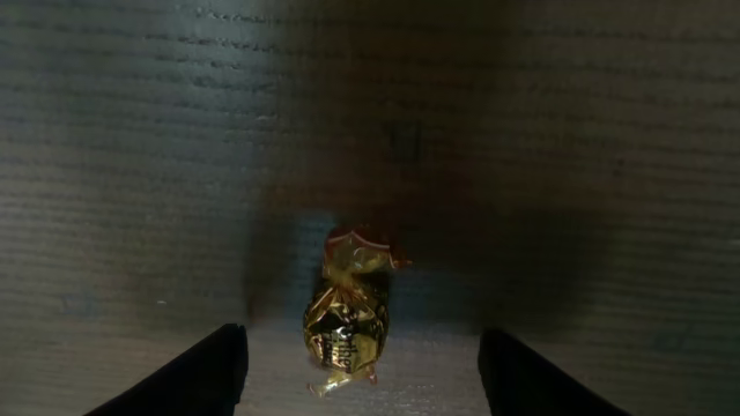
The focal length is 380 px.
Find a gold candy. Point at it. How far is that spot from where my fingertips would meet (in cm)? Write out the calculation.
Where the fingertips would meet: at (369, 328), depth ≈ 9.9 cm
Gold candy: at (345, 318), depth ≈ 8.5 cm
Forward = object depth − fingertip depth = 8.5 − 9.9 = -1.4 cm
Right of the fingertips ≈ -0.5 cm
Down from the fingertips ≈ -0.7 cm
Straight-line distance = √(forward² + right² + down²) = √((-1.4)² + (-0.5)² + (-0.7)²) = 1.6 cm
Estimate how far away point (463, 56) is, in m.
0.072
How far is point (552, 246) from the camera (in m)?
0.090
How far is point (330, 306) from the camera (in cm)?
8.6
